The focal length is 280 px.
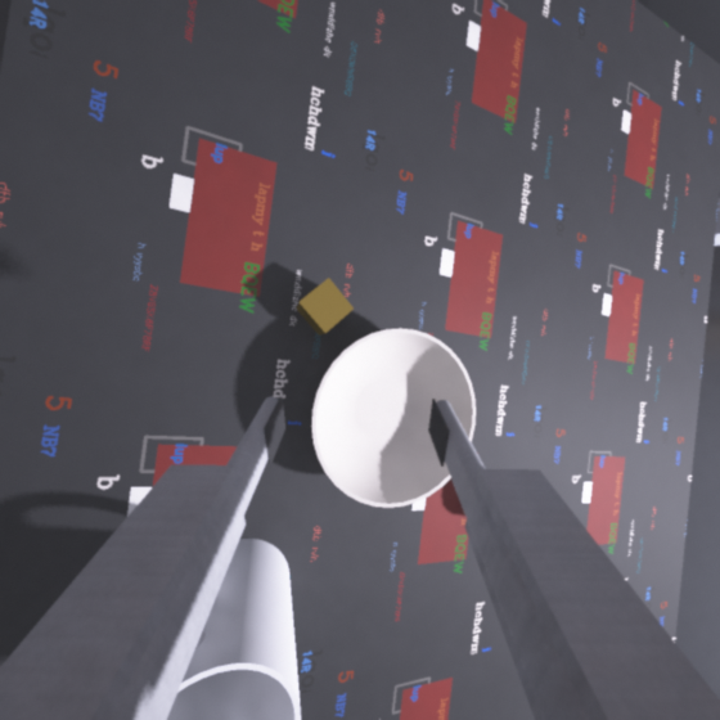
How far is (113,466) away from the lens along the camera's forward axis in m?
0.218

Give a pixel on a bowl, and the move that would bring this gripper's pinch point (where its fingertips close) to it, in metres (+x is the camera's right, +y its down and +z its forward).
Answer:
(388, 415), offset (0.030, 0.033, 0.163)

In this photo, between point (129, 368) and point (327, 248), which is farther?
point (327, 248)

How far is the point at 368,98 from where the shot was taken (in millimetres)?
274

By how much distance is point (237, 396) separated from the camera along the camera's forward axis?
0.244 m

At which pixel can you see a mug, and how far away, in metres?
(244, 642), 0.160 metres

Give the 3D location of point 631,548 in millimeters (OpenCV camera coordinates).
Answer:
(389, 270, 404)

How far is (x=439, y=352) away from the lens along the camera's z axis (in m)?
0.264

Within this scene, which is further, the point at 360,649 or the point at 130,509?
the point at 360,649

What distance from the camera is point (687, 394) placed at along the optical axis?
436 mm

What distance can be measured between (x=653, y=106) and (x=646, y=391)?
1.330 ft

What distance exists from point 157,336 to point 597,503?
549mm

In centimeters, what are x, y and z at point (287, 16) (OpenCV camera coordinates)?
(-6.4, -30.5, 25.0)

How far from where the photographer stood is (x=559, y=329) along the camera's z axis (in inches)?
13.96

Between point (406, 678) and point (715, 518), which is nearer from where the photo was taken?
point (406, 678)

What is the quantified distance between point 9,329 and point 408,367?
308mm

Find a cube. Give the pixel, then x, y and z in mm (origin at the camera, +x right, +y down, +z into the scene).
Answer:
(324, 307), at (-29, -43, 232)

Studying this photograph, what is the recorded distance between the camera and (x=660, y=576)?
0.425 m

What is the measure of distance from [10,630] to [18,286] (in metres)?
0.246

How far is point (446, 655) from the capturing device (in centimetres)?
31.3
